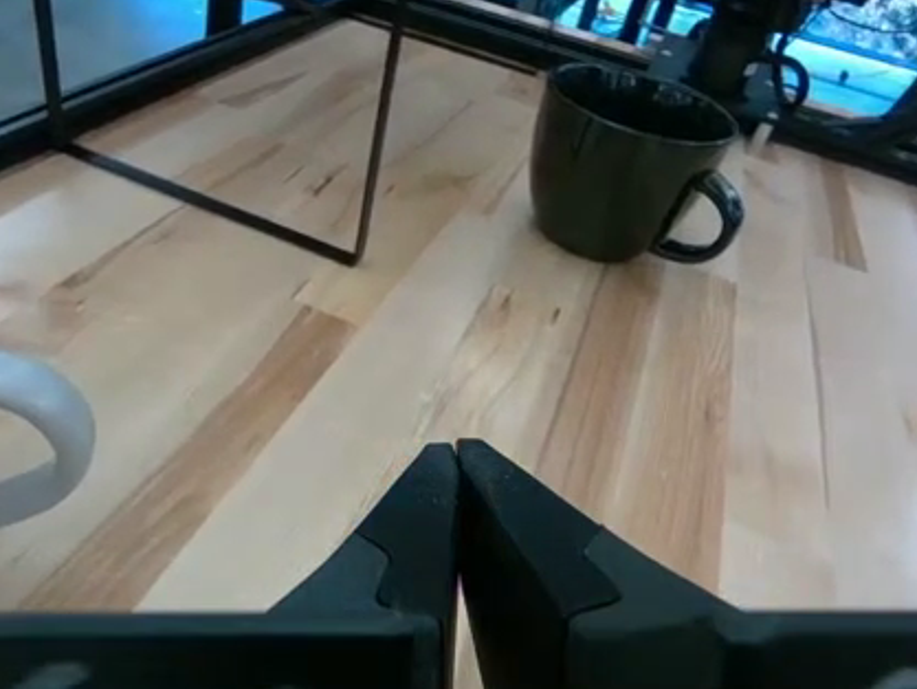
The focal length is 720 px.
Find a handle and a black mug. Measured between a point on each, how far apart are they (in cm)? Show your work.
Handle: at (709, 183), depth ≈ 38.9 cm
Black mug: at (634, 135), depth ≈ 36.2 cm
Gap across the image ≈ 5.4 cm
Depth gap = 38.9 − 36.2 = 2.7 cm
Straight-line distance = √(gap across the image² + depth gap²) = √(5.4² + 2.7²) = 6.0 cm
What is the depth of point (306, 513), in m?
0.258
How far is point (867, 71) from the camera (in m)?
3.468
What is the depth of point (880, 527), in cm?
30.1
